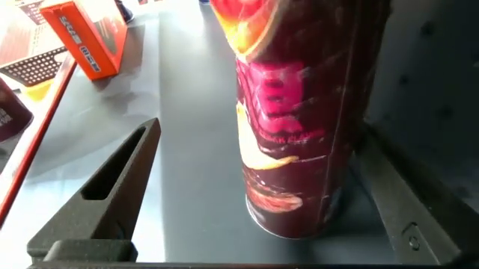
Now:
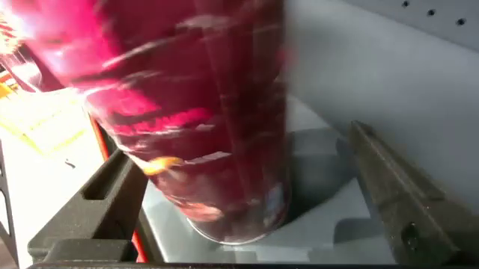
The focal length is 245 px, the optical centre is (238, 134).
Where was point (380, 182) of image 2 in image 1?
on the gripper
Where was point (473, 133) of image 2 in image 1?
out of view
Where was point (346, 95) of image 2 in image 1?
[221, 207]
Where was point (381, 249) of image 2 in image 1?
out of view
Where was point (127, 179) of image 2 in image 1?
on the gripper
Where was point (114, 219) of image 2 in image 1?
on the gripper
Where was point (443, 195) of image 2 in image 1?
on the gripper
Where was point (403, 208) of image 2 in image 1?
on the gripper
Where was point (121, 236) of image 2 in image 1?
on the gripper
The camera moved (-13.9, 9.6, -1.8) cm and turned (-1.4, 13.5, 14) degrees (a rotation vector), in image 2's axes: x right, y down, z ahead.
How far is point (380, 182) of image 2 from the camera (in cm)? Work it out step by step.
Same point in image 1: it moves with the camera, so can't triangulate
Depth by eye ~ 9.5 cm
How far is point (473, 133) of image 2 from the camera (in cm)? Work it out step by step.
Same point in image 1: out of view, so can't triangulate
Depth by eye ~ 17.2 cm
